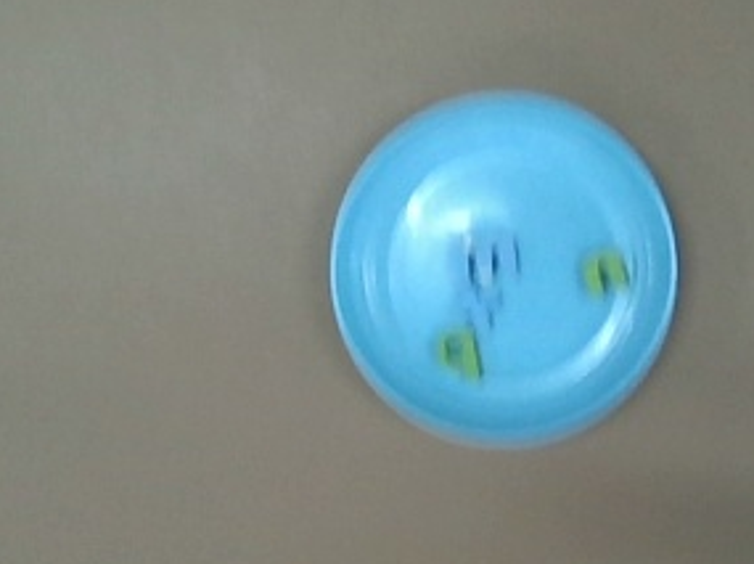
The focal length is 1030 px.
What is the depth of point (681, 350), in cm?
61.1
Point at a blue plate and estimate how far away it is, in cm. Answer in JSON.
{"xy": [506, 250], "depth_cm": 61.2}
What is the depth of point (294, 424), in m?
0.644
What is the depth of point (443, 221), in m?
0.615
